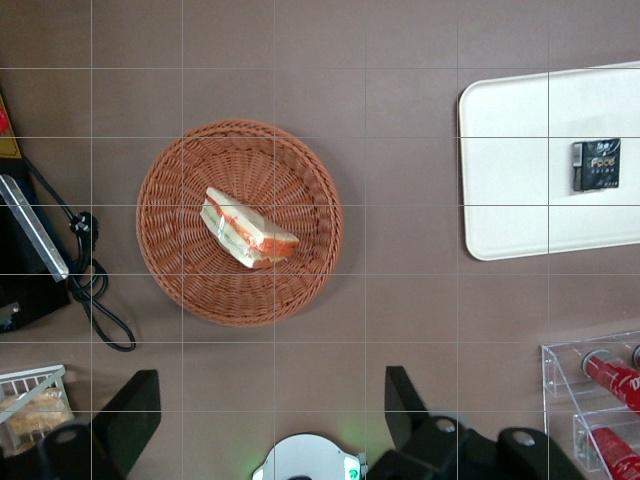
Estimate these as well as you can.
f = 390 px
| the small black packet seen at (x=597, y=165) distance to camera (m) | 0.558 |
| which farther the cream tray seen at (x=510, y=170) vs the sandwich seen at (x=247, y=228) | cream tray |
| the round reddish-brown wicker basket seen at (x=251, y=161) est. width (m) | 0.291 |
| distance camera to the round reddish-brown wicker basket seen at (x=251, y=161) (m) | 0.567 |
